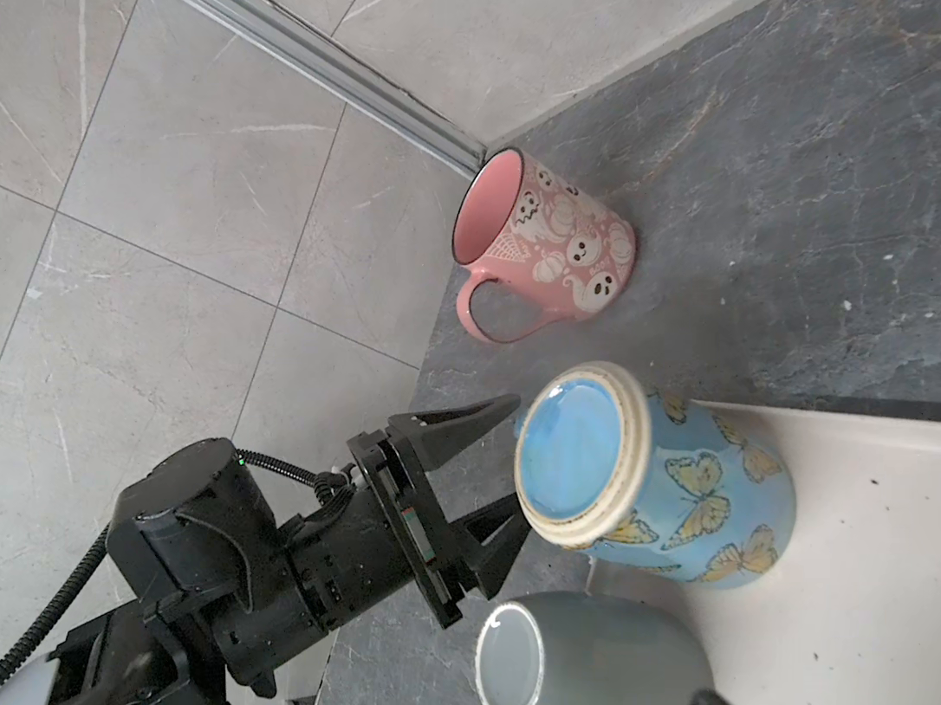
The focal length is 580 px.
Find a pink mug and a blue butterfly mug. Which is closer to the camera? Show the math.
Pink mug: at (543, 242), depth ≈ 41.0 cm
Blue butterfly mug: at (653, 487), depth ≈ 25.4 cm
Comparison: 25.4 < 41.0
Closer to the camera: blue butterfly mug
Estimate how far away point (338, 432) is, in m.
0.767
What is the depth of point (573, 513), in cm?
26.1
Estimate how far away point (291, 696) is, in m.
0.746
